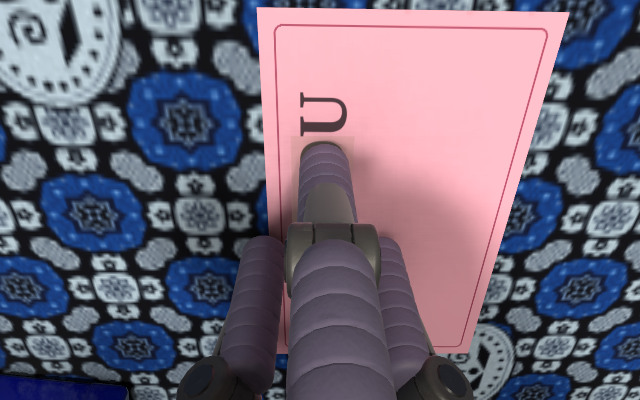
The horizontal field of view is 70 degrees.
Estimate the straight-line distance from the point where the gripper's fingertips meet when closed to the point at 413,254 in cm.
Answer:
3.8

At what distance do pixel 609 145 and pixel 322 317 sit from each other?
0.114 metres

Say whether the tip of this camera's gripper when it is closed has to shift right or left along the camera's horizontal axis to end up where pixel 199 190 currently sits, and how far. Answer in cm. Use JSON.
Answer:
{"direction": "left", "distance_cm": 3.7}

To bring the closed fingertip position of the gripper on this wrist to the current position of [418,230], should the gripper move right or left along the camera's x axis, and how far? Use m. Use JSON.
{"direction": "right", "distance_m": 0.031}

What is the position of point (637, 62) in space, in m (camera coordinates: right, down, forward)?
(0.082, -0.036, 0.119)

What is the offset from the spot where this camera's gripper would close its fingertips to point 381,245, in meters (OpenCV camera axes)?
(0.018, 0.000, 0.008)

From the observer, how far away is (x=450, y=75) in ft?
0.391

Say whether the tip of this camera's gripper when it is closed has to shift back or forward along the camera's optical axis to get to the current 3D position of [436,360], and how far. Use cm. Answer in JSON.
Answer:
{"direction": "back", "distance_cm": 2.4}

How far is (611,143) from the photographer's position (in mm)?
131

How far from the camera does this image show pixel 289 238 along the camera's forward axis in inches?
3.09

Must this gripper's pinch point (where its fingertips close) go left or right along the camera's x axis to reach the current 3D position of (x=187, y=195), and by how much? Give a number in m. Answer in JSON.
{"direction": "left", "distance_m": 0.041}

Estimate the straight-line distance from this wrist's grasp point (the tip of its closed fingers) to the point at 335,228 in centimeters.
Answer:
5.1

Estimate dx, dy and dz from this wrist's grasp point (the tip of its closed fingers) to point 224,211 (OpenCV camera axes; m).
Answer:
(-0.031, -0.011, 0.012)

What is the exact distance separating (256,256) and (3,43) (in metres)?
0.084

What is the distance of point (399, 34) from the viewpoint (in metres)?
0.113

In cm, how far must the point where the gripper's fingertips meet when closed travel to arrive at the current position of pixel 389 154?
3.3

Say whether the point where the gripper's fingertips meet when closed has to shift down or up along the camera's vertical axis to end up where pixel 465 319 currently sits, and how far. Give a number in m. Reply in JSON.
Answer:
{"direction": "down", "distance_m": 0.030}

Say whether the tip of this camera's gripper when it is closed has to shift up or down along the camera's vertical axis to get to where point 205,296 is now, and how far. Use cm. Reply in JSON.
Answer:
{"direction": "down", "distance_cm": 2.0}

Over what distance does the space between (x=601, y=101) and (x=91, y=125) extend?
14.0cm

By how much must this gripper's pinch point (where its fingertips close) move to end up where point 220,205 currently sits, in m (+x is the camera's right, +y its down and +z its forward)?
(-0.032, -0.012, 0.010)
